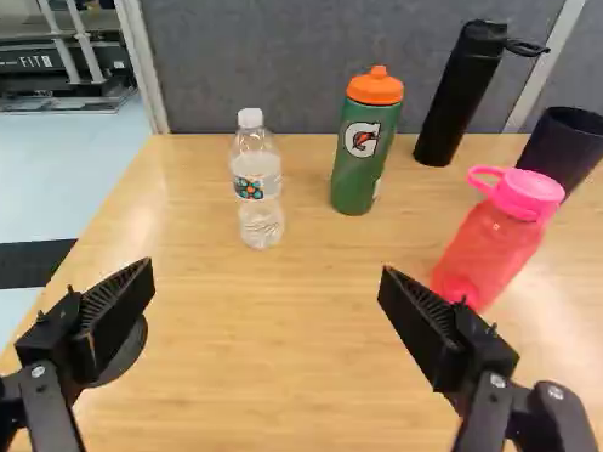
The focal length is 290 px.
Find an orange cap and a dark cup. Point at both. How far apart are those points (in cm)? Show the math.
Orange cap: at (374, 89), depth ~ 34.9 cm
Dark cup: at (572, 139), depth ~ 34.5 cm
Difference across the image ~ 25.2 cm
Depth difference = 34.9 - 34.5 = 0.4 cm
Distance = sqrt(difference across the image**2 + depth difference**2) = sqrt(25.2**2 + 0.4**2) = 25.2 cm
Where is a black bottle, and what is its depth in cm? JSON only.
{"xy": [482, 40], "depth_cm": 43.3}
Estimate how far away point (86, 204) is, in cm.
150.9
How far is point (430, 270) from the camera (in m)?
0.385
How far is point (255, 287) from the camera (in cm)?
36.7
